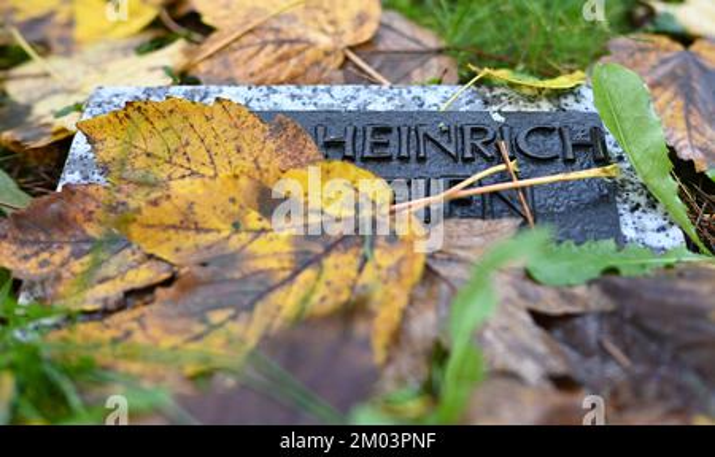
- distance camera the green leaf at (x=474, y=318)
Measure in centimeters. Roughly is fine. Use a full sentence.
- The z-distance from the camera to the green leaf at (x=474, y=318) is 48 cm.
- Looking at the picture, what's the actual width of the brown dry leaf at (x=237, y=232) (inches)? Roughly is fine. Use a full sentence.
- Edge to edge, the brown dry leaf at (x=237, y=232) spans 6 in.
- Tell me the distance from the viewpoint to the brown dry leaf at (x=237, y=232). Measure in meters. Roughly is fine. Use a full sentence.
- The depth of the brown dry leaf at (x=237, y=232) is 0.56 m.
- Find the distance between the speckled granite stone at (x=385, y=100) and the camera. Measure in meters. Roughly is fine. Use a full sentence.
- The distance between the lens and the speckled granite stone at (x=385, y=100) is 0.68 m.
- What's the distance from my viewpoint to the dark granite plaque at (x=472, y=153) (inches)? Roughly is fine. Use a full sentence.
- In camera coordinates, the dark granite plaque at (x=472, y=153) has a depth of 25 in.
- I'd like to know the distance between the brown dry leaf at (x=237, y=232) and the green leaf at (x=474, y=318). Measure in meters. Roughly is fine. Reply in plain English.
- Straight-line distance, the brown dry leaf at (x=237, y=232) to the green leaf at (x=474, y=318): 0.13 m.
